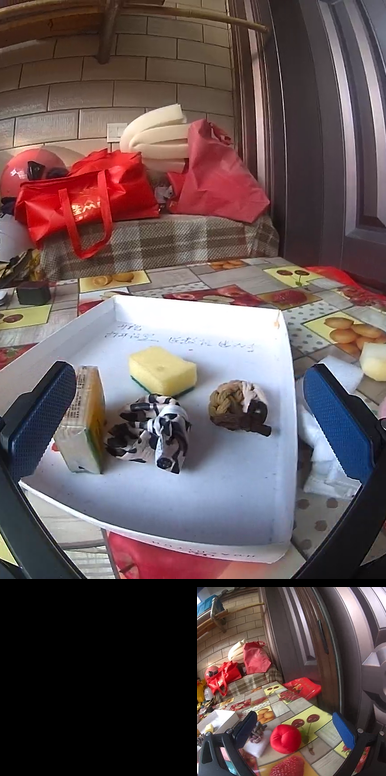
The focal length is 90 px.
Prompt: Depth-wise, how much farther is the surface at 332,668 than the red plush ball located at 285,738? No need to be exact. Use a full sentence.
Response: The range offset of the surface at 332,668 beyond the red plush ball located at 285,738 is 18cm.

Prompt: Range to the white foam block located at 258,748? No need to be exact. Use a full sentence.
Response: In camera coordinates, the white foam block located at 258,748 has a depth of 15cm.

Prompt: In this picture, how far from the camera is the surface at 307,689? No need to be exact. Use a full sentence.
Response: The distance between the lens and the surface at 307,689 is 70cm.

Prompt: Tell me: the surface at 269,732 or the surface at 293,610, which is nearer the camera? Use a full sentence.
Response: The nearer to the camera, of the surface at 269,732 and the surface at 293,610, is the surface at 269,732.

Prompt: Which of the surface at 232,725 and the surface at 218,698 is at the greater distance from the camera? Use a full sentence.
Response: Of the two, the surface at 232,725 and the surface at 218,698, the farther is the surface at 218,698.

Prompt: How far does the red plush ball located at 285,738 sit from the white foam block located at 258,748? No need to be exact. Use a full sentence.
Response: The real-world distance between the white foam block located at 258,748 and the red plush ball located at 285,738 is approximately 8cm.

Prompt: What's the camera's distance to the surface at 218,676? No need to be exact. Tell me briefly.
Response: The surface at 218,676 appears at a camera distance of 68cm.

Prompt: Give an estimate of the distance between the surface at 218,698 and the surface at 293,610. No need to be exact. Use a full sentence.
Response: The segment joining the surface at 218,698 and the surface at 293,610 has a length of 113cm.

